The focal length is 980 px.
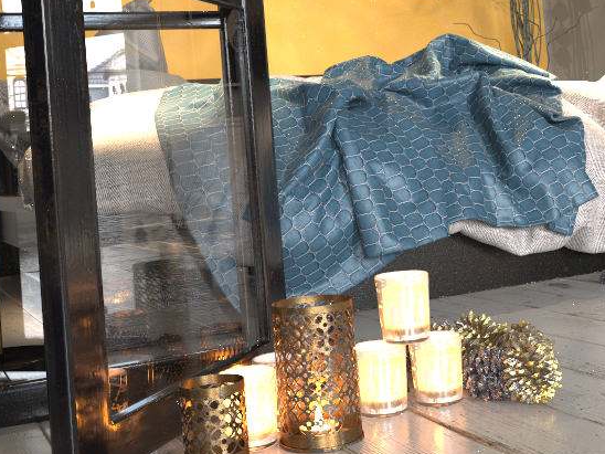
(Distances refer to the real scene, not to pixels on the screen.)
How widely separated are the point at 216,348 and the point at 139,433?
0.83 ft

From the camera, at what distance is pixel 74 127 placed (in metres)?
1.20

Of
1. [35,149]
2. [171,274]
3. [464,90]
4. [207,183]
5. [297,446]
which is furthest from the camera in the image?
[464,90]

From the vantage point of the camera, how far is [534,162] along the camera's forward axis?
2.42m

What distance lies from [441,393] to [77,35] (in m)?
0.72

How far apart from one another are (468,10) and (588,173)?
270 centimetres

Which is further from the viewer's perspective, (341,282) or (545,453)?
(341,282)

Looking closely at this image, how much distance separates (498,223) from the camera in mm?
2374

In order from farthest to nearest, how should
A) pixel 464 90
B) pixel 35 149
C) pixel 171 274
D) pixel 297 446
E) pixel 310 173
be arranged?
pixel 464 90 > pixel 310 173 > pixel 171 274 > pixel 297 446 > pixel 35 149

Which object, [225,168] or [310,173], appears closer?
[225,168]

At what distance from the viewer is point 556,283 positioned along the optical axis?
256 centimetres

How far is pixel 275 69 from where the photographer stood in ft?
15.0

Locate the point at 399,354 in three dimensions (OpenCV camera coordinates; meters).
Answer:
(0.14, 0.18, 1.43)

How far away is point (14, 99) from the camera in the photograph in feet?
5.21

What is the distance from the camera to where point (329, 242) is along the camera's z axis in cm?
222

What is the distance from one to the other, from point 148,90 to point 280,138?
93 centimetres

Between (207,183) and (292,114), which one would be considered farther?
(292,114)

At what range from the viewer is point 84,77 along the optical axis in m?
1.22

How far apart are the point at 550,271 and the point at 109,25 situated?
5.39ft

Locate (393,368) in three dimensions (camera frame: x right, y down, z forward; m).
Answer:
(0.13, 0.20, 1.43)

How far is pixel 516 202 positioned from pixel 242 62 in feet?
3.32

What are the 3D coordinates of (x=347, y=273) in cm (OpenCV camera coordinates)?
(10, 11, 229)

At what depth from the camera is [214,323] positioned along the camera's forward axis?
1.54 meters
